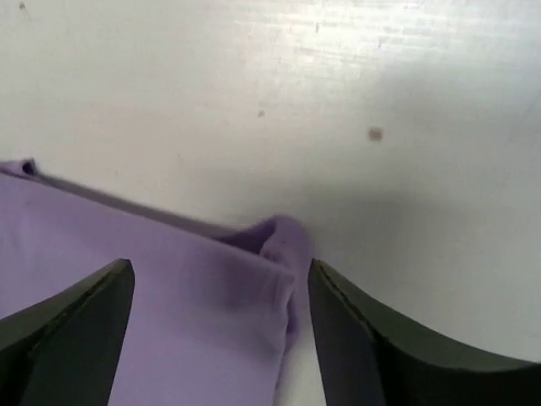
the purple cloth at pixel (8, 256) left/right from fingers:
Left by 14 centimetres
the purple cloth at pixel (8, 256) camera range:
26 centimetres
